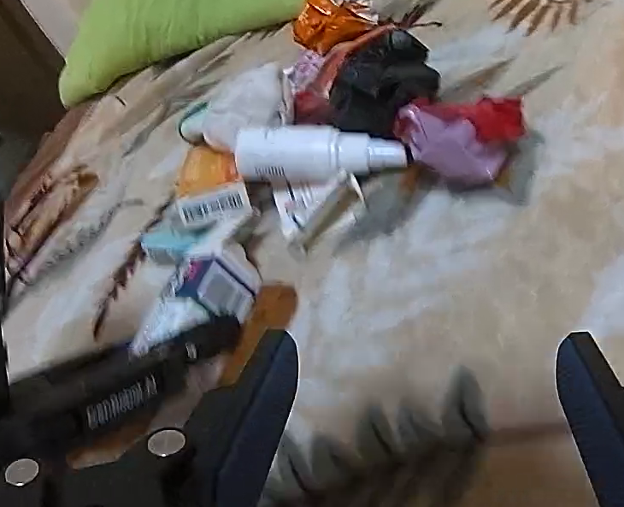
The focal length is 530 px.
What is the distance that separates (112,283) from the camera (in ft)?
1.274

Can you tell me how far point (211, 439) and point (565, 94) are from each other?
25.4cm

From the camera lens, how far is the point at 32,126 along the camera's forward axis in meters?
1.125

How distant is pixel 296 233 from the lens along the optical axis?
0.970 ft

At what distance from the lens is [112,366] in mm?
202

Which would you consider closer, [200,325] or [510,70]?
[200,325]

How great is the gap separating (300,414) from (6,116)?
117.6 centimetres

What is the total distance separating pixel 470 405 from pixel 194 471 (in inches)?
5.07

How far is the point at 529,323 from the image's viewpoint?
0.619ft

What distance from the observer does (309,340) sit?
0.250 metres

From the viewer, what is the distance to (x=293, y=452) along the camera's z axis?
8.38 inches

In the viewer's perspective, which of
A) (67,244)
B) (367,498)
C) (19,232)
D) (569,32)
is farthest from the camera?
(19,232)

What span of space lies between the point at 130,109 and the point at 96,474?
2.104 feet

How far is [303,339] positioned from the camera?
252mm

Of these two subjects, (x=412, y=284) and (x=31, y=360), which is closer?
(x=412, y=284)

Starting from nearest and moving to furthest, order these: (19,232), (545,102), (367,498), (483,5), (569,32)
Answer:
(367,498), (545,102), (569,32), (483,5), (19,232)

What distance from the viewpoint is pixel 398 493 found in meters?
0.177

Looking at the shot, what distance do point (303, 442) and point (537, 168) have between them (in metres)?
0.168

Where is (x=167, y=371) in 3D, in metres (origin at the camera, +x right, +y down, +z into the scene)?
(-0.060, 0.048, 0.204)

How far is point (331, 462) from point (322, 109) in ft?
0.674

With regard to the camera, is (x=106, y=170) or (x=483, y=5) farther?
(x=106, y=170)

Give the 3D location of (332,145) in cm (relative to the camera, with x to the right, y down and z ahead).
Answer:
(1.0, -5.9, 28.8)

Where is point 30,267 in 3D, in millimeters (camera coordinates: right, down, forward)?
(-312, 21, 518)
